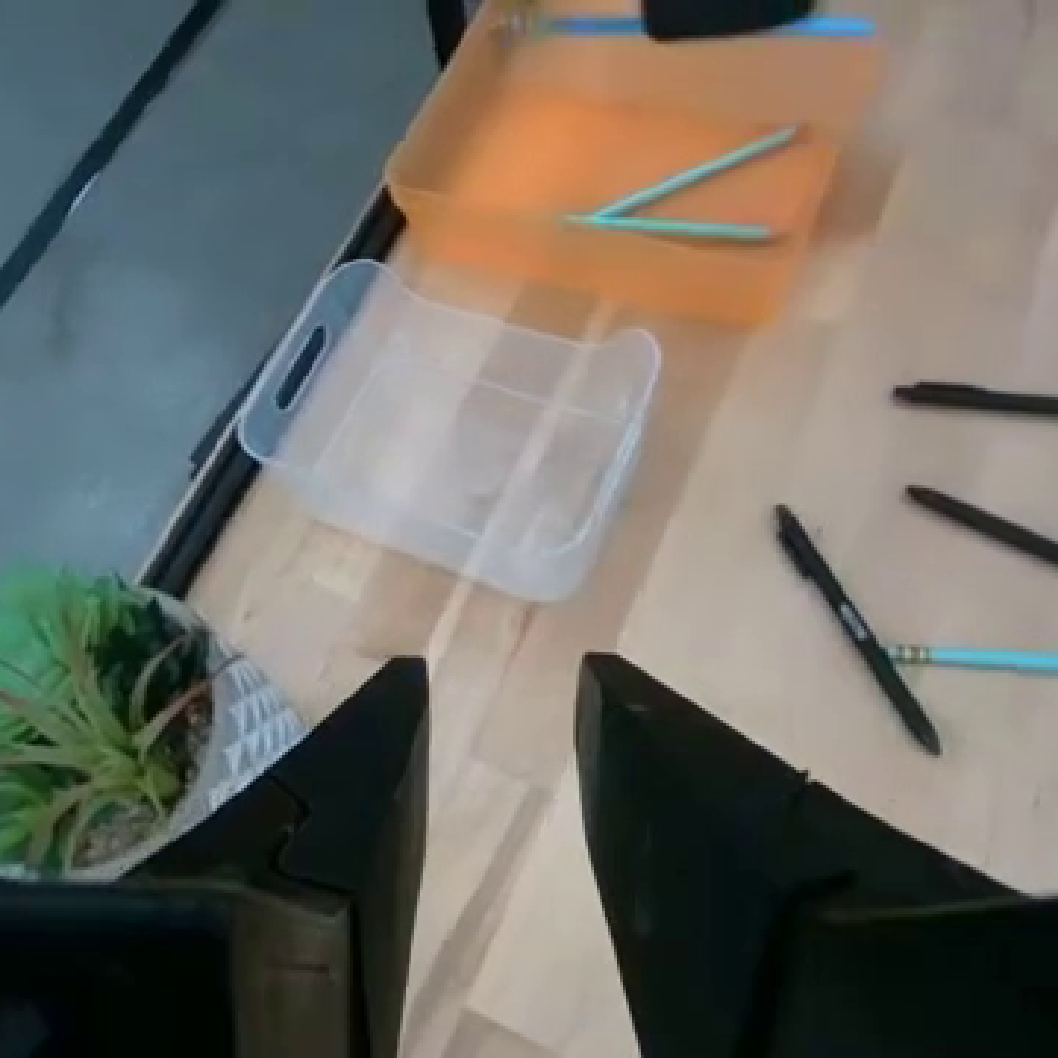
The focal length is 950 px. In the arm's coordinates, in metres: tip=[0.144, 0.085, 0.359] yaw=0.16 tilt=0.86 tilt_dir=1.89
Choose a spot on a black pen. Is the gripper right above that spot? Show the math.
Black pen: at (794, 539)
Spot straight below the gripper: (589, 961)
Error right in the image ≈ 0.125 m
Error up in the image ≈ 0.201 m
Image right, in the arm's axes = (cos(yaw), sin(yaw)) = (cos(0.16), sin(0.16)) = (0.987, 0.159)
Image up, in the arm's axes = (-sin(yaw), cos(yaw)) = (-0.159, 0.987)
Move = error right × image right + error up × image up = 0.125 × (0.987, 0.159) + 0.201 × (-0.159, 0.987) = (0.091, 0.218) m
New position = tip + move = (0.144, 0.085) + (0.091, 0.218) = (0.235, 0.303) m
Length of the move = √(0.091² + 0.218²) = 0.236 m
Lined up (within 0.02 m)? 0.236 ≥ 0.02, so no
